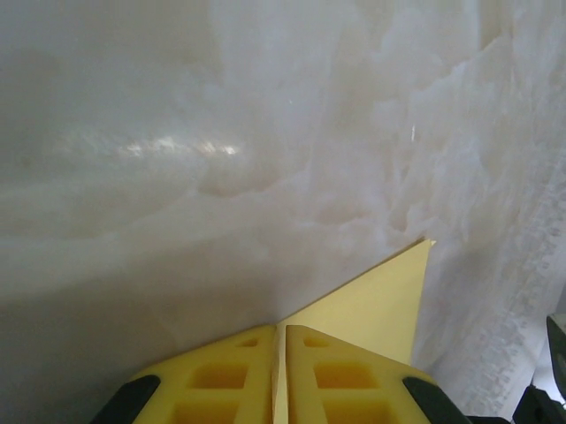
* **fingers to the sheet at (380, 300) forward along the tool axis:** 3.5 centimeters.
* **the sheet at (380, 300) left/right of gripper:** Right.
